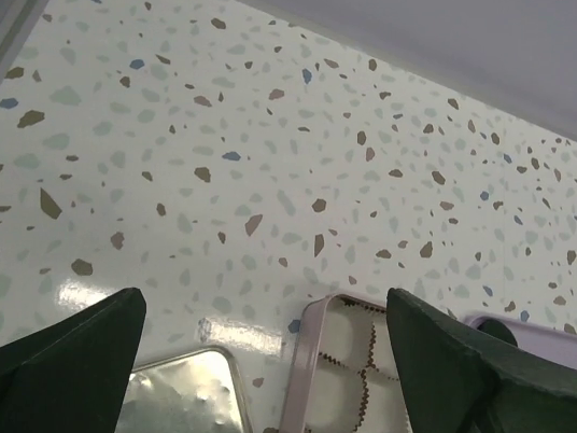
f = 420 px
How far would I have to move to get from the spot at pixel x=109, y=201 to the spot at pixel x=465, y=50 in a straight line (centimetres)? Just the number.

48.7

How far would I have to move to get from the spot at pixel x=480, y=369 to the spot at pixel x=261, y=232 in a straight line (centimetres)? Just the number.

36.3

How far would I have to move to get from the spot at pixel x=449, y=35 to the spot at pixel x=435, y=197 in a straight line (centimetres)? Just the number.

21.5

